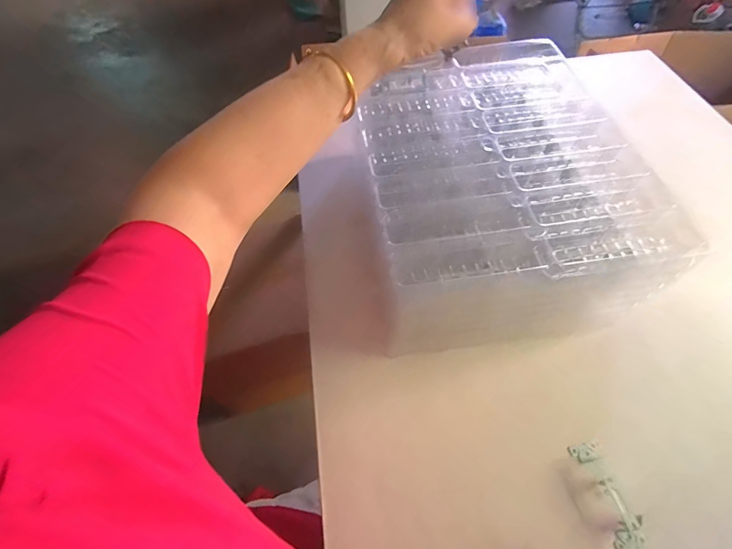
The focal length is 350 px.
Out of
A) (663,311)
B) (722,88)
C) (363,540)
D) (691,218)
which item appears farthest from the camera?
(722,88)

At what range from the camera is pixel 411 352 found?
0.473 metres

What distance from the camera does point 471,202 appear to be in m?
0.441

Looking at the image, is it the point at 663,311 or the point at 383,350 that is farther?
the point at 663,311

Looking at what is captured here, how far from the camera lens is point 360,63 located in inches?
12.63

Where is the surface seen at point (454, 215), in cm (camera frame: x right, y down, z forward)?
(10.8, -7.2, 43.3)

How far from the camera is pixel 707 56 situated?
6.029ft

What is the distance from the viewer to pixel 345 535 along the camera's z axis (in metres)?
0.393

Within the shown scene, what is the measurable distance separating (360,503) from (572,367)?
1.082 ft

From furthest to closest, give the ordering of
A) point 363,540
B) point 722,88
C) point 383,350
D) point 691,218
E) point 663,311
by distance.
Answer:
point 722,88
point 691,218
point 663,311
point 383,350
point 363,540

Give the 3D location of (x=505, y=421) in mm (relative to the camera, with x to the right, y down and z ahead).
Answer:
(180, 188, 455)

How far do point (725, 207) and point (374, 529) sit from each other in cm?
107.5

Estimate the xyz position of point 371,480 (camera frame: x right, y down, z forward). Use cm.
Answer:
(0.7, 24.5, 42.2)

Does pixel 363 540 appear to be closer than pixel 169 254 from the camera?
No

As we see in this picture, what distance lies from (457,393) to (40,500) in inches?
16.16

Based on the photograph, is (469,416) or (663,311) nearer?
(469,416)

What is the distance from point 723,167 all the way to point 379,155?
0.941 metres

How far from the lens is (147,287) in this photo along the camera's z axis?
23.7 centimetres

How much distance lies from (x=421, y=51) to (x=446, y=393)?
1.284 feet

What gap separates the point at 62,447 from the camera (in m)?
0.157

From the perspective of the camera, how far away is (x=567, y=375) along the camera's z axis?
18.96 inches

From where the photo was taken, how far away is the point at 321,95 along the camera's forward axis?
309 millimetres

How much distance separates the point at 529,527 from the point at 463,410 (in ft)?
0.444
